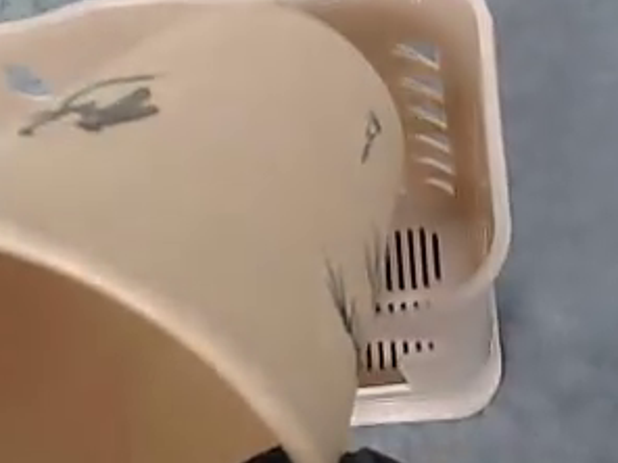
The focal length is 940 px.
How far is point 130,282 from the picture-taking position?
10.4cm

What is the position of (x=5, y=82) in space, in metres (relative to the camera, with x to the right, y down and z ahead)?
(-0.070, -0.034, 0.233)

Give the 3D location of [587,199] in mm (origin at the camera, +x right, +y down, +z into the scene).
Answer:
(102, -12, 338)

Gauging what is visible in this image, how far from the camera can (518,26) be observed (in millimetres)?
367

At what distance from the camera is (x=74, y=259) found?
104 millimetres

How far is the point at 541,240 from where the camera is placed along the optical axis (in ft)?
1.104

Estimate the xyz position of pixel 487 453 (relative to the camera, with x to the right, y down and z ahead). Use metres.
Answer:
(0.061, 0.076, 0.315)

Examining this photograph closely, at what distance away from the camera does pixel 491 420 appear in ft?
1.044

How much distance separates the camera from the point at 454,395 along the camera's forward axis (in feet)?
1.009

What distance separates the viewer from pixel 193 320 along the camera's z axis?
106mm

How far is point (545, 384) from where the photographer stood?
31.8 centimetres

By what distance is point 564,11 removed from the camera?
0.365m
